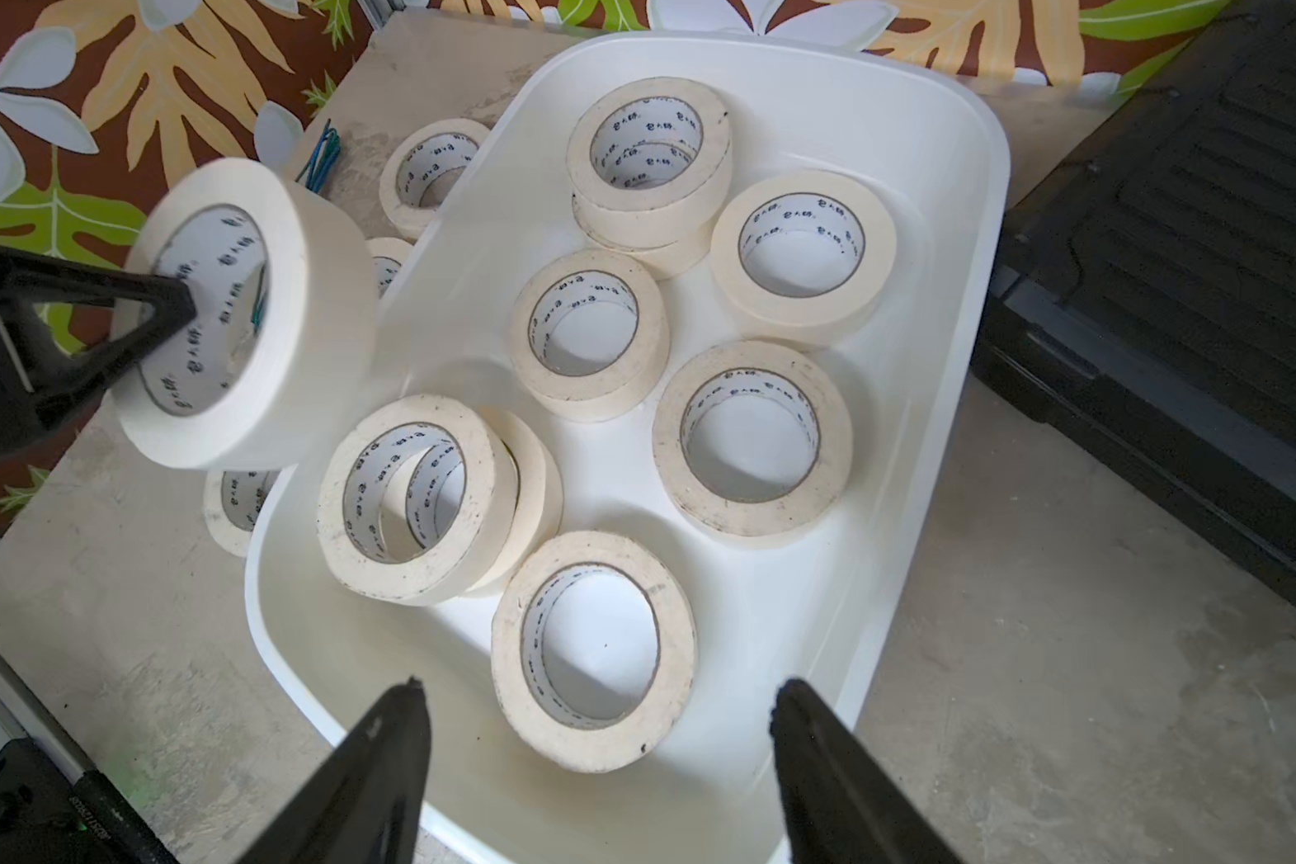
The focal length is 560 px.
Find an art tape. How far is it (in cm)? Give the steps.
Pixel: (752, 369)
Opposite edges: (674, 374), (829, 508)
Size in the image = √((829 - 674)² + (508 - 374)²) = 205 px
Actual size ≈ 11.6 cm
Depth = focal length × actual size / size in the image = 560 × 11.6 / 205 = 31.7 cm
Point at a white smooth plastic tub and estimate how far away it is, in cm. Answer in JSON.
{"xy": [675, 823], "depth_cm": 28.4}
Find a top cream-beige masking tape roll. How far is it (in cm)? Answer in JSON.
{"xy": [224, 403], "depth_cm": 21.2}
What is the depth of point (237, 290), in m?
0.255
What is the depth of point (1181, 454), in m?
0.264
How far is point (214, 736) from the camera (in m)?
0.381
